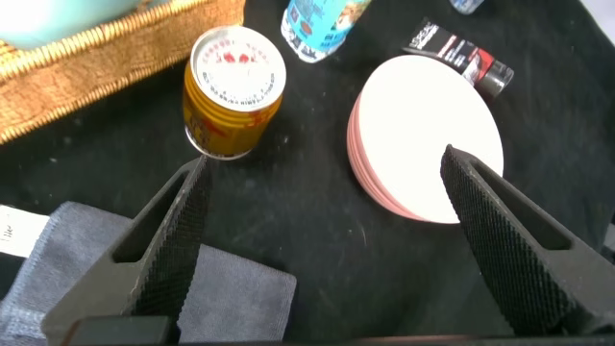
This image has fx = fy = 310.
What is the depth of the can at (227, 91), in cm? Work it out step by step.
Actual span: about 5.9 cm
Edge pixels: (185, 83), (279, 102)
Span in the image = sqrt((279 - 185)^2 + (102 - 83)^2) = 96 px
Depth = focal length * actual span / span in the image = 310 * 5.9 / 96 = 19.1 cm
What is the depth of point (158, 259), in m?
0.076
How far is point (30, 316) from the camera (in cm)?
17.3
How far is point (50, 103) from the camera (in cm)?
21.1
